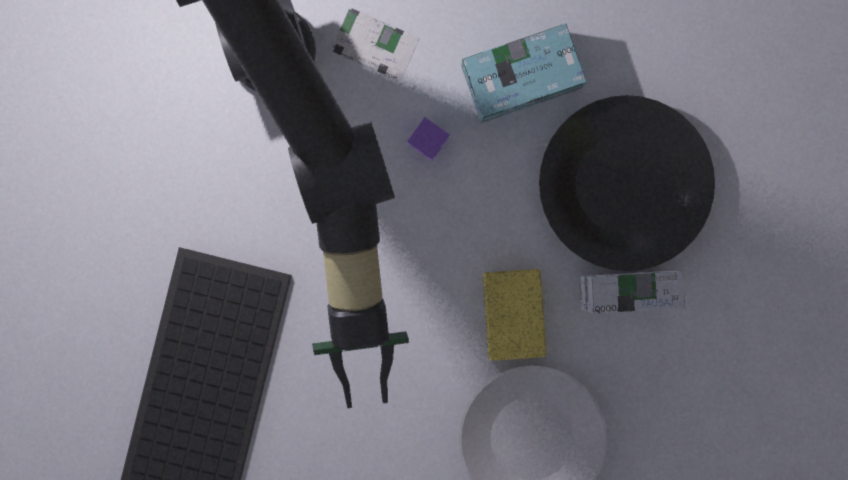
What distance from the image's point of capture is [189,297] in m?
2.048

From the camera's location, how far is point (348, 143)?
5.500ft

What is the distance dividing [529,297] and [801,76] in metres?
0.396

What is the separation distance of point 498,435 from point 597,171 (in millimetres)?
316

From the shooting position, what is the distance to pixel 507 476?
2051 mm

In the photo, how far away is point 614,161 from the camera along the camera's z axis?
205.7cm

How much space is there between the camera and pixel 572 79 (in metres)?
1.993

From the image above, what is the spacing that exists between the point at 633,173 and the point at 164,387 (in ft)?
1.891

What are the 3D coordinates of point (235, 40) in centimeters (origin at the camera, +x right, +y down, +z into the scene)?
(-16.5, -17.4, 160.4)

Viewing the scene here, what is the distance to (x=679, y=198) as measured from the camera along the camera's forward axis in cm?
205.3

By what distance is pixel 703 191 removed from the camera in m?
2.041

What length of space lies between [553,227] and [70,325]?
0.553m

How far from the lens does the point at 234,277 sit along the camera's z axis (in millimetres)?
2045

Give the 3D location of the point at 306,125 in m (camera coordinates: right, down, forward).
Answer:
(-0.106, -0.103, 1.649)

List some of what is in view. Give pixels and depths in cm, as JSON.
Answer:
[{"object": "plate", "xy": [627, 183], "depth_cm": 205.7}]
